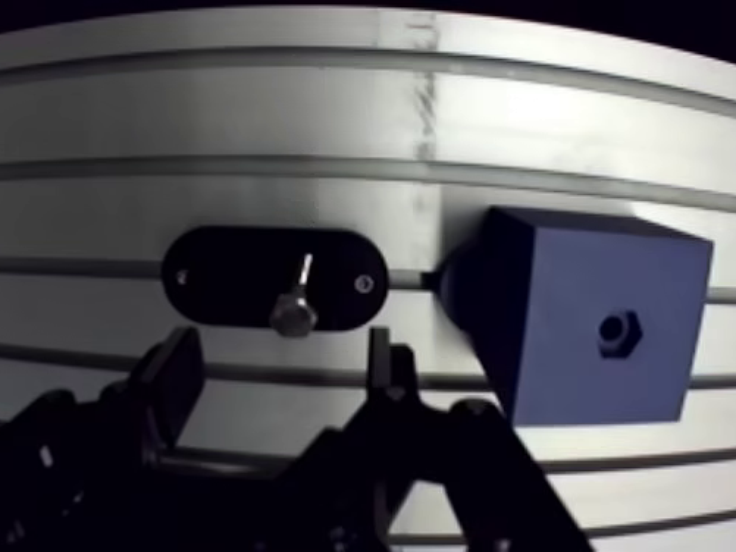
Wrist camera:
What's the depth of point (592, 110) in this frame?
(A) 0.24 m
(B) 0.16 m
(A) 0.24 m
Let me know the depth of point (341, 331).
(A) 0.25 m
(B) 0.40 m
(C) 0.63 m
(A) 0.25 m
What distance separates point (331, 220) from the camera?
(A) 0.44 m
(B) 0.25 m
(B) 0.25 m
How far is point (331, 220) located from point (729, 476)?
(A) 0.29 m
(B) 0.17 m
(A) 0.29 m
